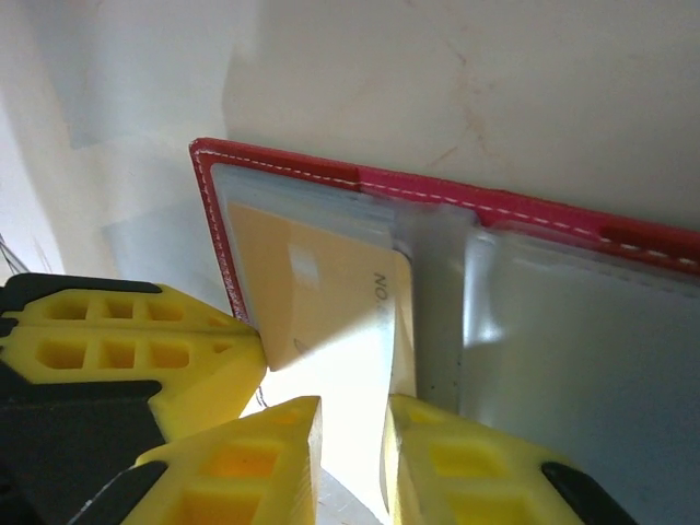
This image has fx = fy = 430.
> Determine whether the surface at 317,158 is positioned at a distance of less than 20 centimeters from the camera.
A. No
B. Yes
B
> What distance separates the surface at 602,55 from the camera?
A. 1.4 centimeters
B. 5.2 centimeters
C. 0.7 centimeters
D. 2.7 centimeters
B
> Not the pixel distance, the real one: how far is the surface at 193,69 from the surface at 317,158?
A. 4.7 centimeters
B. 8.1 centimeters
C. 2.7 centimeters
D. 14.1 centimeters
A
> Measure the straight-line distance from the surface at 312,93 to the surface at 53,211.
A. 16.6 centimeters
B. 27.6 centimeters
B
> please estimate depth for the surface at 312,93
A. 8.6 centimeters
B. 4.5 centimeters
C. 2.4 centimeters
A
